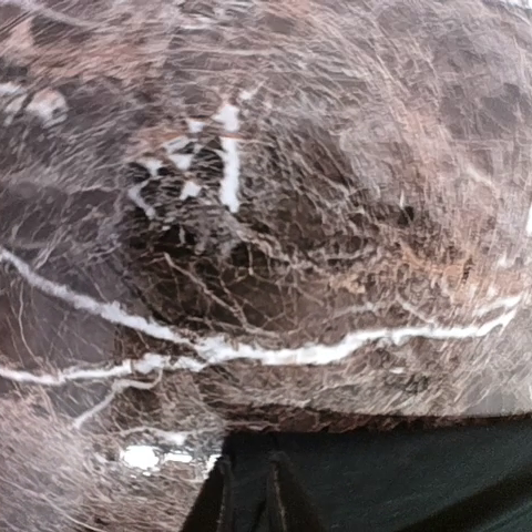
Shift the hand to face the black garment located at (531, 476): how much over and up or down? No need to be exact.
Right by 174 millimeters, then down by 94 millimeters.

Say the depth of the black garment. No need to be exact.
160 millimeters.

